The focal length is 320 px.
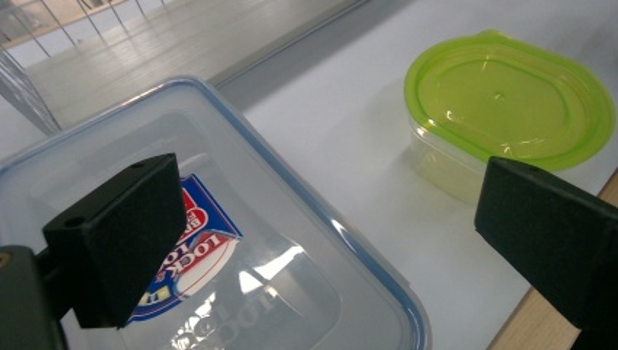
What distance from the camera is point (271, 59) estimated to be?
30.4 cm

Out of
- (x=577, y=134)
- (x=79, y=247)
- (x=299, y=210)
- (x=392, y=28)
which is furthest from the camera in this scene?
(x=392, y=28)

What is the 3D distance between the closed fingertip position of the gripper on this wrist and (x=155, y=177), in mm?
59

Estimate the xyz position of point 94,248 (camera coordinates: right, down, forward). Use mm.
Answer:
(-43, 15, 63)

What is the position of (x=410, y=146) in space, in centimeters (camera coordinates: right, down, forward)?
(7.7, -2.1, 23.7)

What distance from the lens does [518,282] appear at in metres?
0.177

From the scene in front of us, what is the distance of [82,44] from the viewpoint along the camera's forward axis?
31.4 cm

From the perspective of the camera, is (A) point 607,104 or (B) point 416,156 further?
(B) point 416,156

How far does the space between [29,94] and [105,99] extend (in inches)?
2.87

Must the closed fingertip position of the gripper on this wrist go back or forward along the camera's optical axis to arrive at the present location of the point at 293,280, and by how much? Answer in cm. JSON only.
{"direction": "forward", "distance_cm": 7.1}

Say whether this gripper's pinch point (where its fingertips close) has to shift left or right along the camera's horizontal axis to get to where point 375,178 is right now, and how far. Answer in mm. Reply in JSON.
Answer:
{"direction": "right", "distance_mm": 37}

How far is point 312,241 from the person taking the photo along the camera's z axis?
19.7cm

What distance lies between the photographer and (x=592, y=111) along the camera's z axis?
160 millimetres

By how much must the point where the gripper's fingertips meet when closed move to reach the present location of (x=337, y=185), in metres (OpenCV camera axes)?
(0.010, 0.001, 0.107)

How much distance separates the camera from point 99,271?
0.211 feet

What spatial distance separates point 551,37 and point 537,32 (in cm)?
1.3

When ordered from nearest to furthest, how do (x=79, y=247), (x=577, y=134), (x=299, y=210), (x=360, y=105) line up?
(x=79, y=247) < (x=577, y=134) < (x=299, y=210) < (x=360, y=105)

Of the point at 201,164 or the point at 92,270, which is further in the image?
the point at 201,164

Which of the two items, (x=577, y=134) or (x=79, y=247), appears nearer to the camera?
(x=79, y=247)

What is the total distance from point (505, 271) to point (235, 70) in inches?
10.02

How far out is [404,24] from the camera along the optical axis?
325mm

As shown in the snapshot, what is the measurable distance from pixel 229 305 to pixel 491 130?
6.60 inches

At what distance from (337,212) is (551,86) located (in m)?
0.142

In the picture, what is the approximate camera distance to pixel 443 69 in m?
0.187

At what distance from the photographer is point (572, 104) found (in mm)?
167

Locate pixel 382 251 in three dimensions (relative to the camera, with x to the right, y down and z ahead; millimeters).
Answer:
(46, 47, 191)

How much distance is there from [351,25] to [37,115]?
29.4cm
